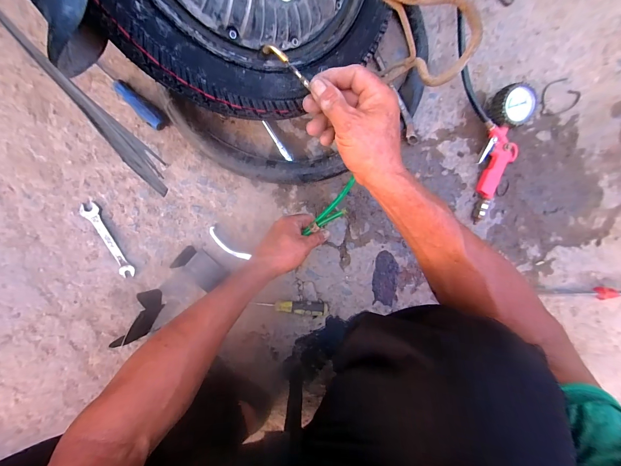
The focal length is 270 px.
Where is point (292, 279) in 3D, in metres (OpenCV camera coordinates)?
(-0.037, 0.094, 0.538)

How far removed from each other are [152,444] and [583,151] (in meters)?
0.833

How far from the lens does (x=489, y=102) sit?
0.502 meters

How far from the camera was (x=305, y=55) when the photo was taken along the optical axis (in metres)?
0.307

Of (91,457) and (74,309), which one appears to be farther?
(74,309)

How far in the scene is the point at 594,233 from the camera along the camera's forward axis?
0.552 m

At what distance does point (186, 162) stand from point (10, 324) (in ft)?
1.567

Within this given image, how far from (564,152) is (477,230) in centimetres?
22.2

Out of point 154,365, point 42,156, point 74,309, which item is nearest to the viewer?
point 154,365

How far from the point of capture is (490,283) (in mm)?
273

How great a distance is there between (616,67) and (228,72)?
71.9 cm

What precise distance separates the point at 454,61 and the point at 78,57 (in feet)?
1.809

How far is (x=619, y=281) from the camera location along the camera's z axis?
22.58 inches

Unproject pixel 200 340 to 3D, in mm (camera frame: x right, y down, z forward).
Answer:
(-128, 125, 312)

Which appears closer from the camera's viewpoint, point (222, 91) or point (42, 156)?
point (222, 91)

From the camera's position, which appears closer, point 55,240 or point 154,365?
point 154,365

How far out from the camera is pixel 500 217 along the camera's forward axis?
537mm

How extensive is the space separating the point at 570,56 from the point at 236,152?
644 millimetres

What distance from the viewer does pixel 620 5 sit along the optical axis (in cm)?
48.9

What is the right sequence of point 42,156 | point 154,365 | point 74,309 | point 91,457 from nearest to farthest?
point 91,457, point 154,365, point 42,156, point 74,309

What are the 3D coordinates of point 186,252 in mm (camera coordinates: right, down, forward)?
(-231, 37, 499)

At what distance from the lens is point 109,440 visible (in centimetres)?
23.3

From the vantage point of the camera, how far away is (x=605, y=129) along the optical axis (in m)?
0.520
